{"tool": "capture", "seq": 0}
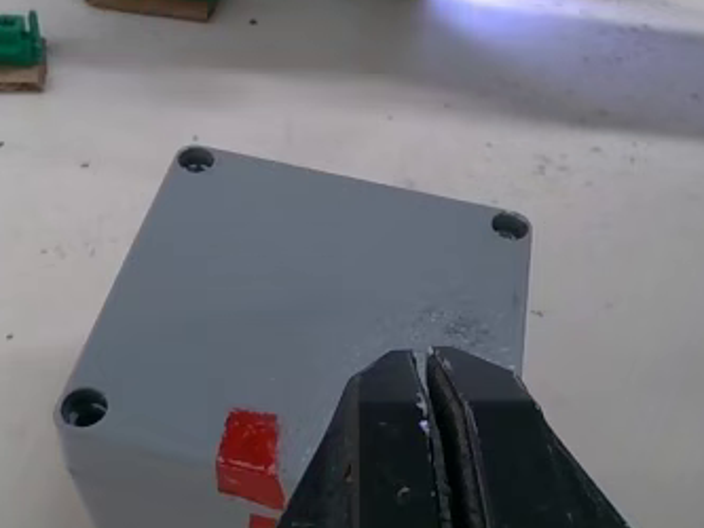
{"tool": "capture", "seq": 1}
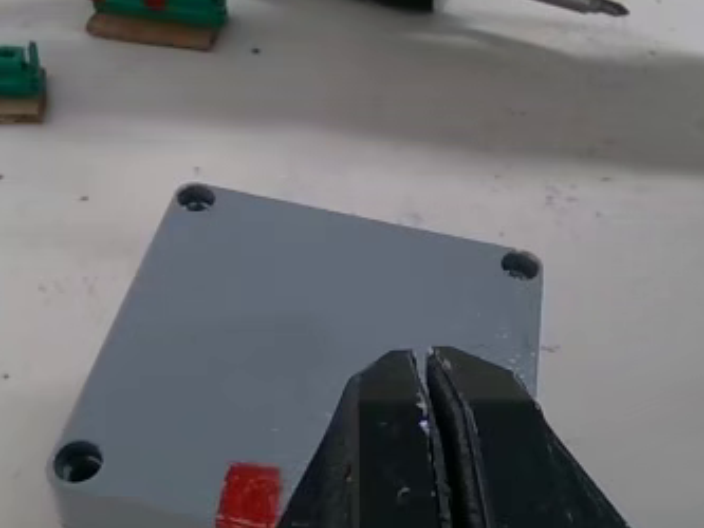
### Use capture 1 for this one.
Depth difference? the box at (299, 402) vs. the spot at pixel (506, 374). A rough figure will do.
roughly 6 cm

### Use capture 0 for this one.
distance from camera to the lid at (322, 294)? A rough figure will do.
roughly 16 cm

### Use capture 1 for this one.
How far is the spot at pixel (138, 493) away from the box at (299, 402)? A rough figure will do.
roughly 3 cm

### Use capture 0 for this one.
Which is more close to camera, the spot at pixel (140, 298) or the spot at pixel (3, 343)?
the spot at pixel (140, 298)

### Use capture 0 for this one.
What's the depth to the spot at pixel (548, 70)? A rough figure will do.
roughly 31 cm

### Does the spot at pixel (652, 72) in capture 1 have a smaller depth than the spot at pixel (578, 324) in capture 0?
no

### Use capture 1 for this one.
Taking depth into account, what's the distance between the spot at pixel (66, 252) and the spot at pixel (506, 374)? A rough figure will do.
roughly 18 cm

